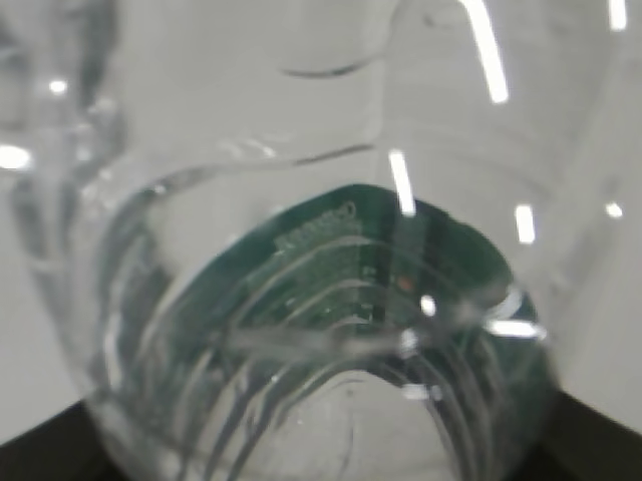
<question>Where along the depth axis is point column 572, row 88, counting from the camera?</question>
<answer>13.0 inches.</answer>
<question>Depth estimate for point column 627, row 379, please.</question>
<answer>11.1 inches.</answer>
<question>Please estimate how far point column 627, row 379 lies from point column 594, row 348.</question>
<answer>0.9 inches.</answer>
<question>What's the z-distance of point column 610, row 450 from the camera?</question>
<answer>2.5 inches.</answer>
